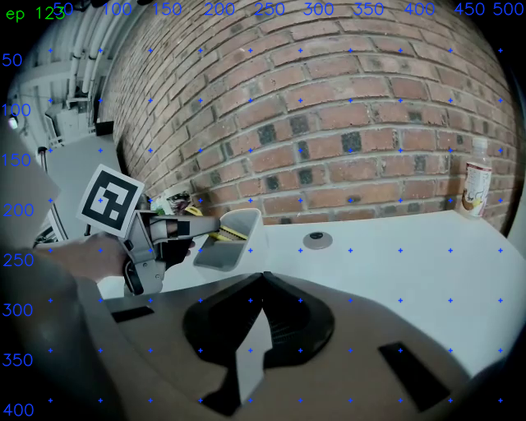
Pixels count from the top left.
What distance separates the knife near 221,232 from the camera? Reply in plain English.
21.3 cm or so.
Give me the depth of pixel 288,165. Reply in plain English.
It's roughly 27.1 cm from the lens.
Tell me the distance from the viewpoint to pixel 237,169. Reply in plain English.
Close to 32.0 cm.
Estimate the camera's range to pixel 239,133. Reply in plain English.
It's roughly 27.3 cm from the lens.
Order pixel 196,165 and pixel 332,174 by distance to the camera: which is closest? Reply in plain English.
Pixel 332,174, I think.
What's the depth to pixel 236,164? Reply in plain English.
31.3 cm from the camera.
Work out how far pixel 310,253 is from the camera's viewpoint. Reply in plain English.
The depth is 20.9 cm.
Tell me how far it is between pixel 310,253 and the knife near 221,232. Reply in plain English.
Looks like 16.4 cm.
